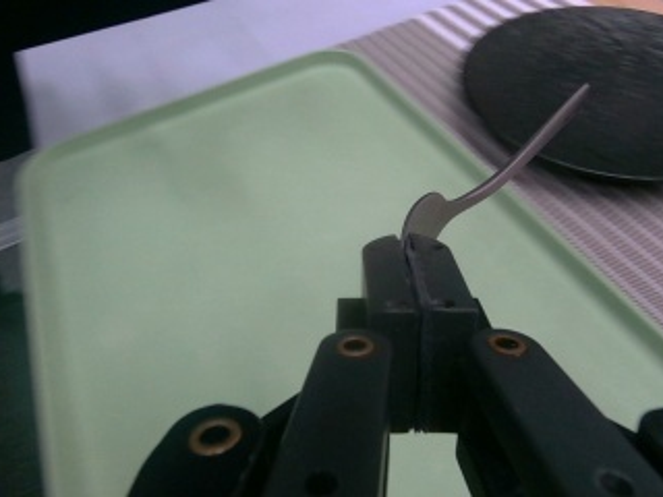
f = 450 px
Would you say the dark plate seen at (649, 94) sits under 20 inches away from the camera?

Yes.

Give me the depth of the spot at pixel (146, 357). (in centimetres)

Looks like 23.6 centimetres.

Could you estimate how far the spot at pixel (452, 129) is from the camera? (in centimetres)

Roughly 32.0 centimetres from the viewpoint.

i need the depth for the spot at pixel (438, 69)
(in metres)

Close to 0.367 metres.

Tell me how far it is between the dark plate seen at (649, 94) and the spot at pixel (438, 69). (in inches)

Somewhere around 6.2 inches.

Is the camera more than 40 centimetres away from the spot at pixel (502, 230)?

No.

